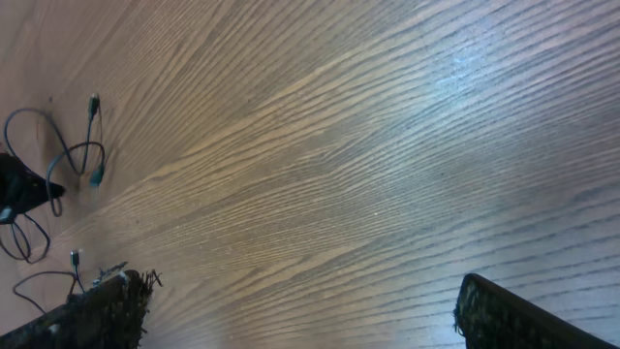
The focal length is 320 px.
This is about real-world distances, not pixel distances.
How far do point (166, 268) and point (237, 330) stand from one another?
0.147 meters

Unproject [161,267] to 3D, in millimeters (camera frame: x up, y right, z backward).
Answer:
(-141, -218, -468)

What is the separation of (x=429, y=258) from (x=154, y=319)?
454mm

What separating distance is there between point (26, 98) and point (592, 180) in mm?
867

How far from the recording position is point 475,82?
0.223 m

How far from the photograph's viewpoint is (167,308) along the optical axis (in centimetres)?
47.8

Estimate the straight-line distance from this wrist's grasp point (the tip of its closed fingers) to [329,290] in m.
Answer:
0.238

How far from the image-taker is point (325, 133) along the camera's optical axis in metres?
0.292

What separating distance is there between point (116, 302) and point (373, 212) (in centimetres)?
22.8

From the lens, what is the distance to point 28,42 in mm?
576

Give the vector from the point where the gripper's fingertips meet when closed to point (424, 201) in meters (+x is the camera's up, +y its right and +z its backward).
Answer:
(0.012, 0.096, -0.160)

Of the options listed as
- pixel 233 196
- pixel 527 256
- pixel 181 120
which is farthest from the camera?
pixel 181 120

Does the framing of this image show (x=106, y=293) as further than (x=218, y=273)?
No

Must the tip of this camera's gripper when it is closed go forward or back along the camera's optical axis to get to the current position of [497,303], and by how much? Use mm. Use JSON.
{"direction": "back", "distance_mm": 17}

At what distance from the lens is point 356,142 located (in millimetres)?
278

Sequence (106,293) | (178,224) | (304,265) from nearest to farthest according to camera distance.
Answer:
(106,293) < (304,265) < (178,224)

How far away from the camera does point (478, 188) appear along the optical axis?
233 millimetres

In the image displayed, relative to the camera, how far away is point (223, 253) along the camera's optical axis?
391mm

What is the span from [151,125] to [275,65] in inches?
8.65

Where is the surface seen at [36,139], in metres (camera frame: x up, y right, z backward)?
(0.068, -0.548, -0.629)

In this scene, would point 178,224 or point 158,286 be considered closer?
point 178,224

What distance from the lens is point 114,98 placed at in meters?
0.462

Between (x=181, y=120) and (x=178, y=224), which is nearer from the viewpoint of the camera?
(x=181, y=120)

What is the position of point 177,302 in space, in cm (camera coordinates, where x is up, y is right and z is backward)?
(-19.1, -19.1, -46.0)

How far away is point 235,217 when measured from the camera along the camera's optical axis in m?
0.370

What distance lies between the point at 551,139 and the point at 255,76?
0.844 feet

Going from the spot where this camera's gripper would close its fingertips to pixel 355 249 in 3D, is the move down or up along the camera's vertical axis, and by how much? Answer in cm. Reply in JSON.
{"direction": "down", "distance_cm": 3.7}
